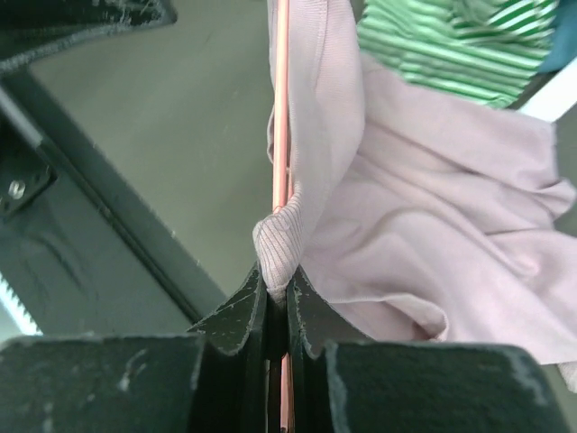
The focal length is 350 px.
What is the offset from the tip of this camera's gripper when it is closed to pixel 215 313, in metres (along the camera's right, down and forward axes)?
(-0.015, 0.004, -0.059)

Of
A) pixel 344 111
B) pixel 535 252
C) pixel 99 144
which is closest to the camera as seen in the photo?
pixel 344 111

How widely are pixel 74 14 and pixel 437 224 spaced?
0.268m

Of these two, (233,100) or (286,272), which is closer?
(286,272)

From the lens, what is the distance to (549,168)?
28.3 cm

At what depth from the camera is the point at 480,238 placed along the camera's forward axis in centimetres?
28.4

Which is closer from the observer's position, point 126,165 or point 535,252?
point 535,252

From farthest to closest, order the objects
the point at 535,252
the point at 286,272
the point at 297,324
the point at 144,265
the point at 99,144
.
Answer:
the point at 99,144 → the point at 144,265 → the point at 535,252 → the point at 286,272 → the point at 297,324

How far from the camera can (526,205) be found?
29.0 cm

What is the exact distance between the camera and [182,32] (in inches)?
15.16

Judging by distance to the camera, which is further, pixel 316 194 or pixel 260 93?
pixel 260 93

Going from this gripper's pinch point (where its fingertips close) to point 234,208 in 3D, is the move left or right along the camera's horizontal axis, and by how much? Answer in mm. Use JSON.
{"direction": "left", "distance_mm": 48}

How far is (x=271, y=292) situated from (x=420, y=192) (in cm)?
23.0

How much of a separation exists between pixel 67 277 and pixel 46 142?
150mm

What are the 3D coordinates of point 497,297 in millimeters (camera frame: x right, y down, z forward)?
(165, 61, 276)

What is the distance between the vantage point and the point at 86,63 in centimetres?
39.0

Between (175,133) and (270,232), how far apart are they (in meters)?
0.291

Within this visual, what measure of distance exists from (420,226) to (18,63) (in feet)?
0.883

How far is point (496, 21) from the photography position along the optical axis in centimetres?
27.4

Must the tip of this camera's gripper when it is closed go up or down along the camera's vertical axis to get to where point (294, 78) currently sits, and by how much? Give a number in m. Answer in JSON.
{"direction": "up", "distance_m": 0.079}

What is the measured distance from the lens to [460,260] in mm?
282

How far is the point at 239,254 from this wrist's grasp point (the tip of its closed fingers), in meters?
0.193

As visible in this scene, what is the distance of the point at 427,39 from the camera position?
322 millimetres

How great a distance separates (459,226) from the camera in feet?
0.942

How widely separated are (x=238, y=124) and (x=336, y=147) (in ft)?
0.674

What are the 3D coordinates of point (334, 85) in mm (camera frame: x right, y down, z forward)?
(23, -67, 177)

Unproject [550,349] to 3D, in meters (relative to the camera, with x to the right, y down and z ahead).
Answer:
(0.196, 0.097, 0.261)
